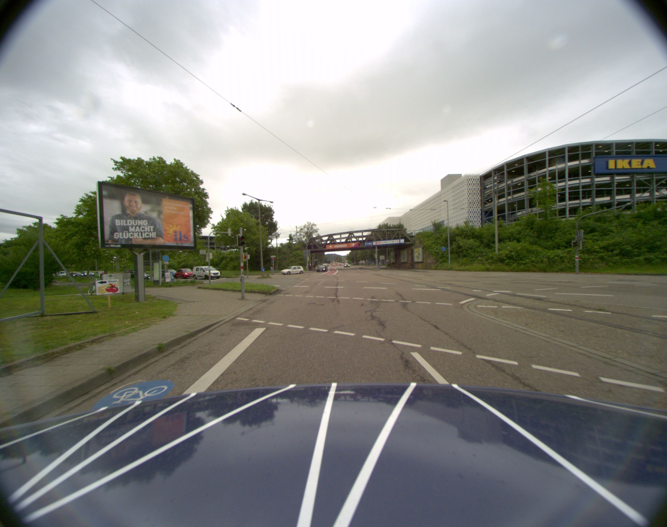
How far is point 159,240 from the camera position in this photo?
37.7ft

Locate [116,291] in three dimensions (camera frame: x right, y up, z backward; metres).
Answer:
(-8.05, -0.92, -8.64)

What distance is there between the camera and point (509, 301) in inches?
349

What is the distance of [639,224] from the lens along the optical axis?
25.2m

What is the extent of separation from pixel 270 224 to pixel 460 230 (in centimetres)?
4080

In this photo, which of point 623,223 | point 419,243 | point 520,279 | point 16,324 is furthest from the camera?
point 419,243

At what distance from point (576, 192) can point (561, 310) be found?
9382 centimetres

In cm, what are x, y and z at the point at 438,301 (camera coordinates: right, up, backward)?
(419, -144, -946)

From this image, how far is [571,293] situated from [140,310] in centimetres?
1817

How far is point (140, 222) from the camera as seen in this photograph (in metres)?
10.9

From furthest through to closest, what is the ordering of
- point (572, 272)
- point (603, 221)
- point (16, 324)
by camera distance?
point (603, 221)
point (572, 272)
point (16, 324)

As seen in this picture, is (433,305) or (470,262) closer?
(433,305)

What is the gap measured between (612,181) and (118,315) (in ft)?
300

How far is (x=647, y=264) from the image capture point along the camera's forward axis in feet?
73.3

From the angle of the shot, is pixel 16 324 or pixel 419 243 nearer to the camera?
pixel 16 324

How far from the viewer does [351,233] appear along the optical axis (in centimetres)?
5503

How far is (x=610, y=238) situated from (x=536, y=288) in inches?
933

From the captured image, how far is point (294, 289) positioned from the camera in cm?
1667

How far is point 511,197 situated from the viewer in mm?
76588

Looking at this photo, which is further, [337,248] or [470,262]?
[337,248]

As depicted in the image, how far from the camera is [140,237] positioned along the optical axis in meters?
10.9

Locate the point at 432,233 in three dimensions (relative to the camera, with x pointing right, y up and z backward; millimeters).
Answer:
(18019, 5963, -43180)

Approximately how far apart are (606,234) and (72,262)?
2255 inches
